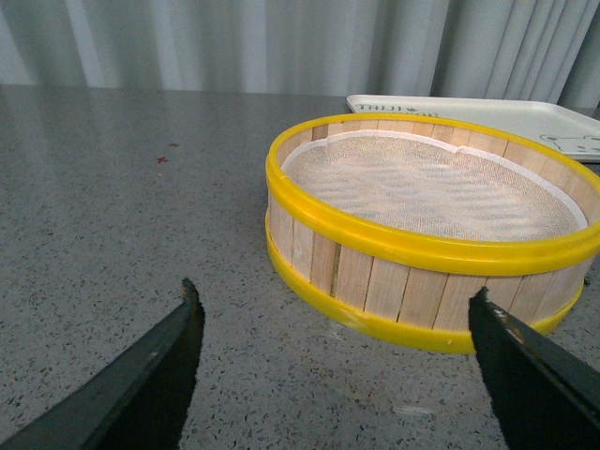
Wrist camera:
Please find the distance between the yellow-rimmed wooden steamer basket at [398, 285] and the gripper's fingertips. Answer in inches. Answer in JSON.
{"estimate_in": 4}
